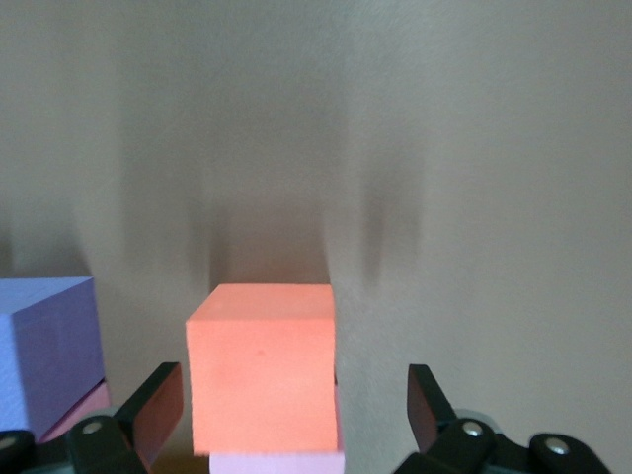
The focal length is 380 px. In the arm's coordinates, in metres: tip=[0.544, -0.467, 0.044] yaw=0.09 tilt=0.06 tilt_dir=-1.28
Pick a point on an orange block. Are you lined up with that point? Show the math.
Orange block: at (262, 365)
Going straight down, the gripper lands at: (295, 386)
Error right in the image: about -0.011 m
Error up in the image: about 0.019 m
Image right, in the arm's axes = (cos(yaw), sin(yaw)) = (cos(0.09), sin(0.09)) = (0.996, 0.090)
Image up, in the arm's axes = (-sin(yaw), cos(yaw)) = (-0.090, 0.996)
Move = error right * image right + error up * image up = -0.011 * (0.996, 0.090) + 0.019 * (-0.090, 0.996) = (-0.013, 0.018) m
Target = tip + move = (0.544, -0.467) + (-0.013, 0.018) = (0.531, -0.449) m
Length of the move = sqrt((-0.013)^2 + 0.018^2) = 0.022 m
Lined up (within 0.02 m)? 0.022 >= 0.02, so no
